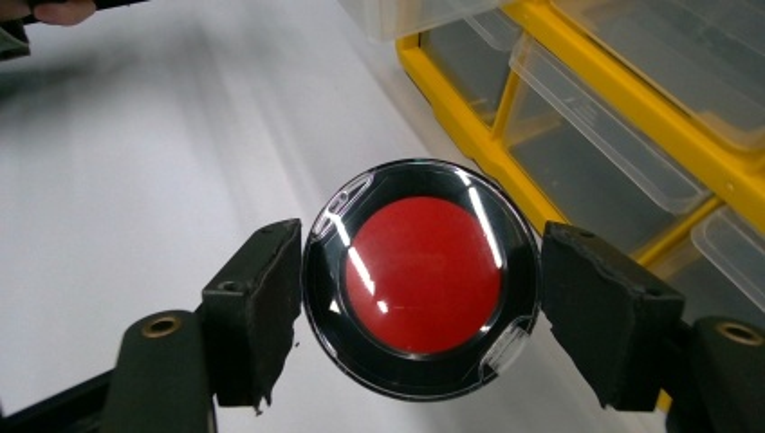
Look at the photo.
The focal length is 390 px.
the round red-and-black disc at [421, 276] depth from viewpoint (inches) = 3.3
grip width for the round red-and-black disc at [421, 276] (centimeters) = 5.1
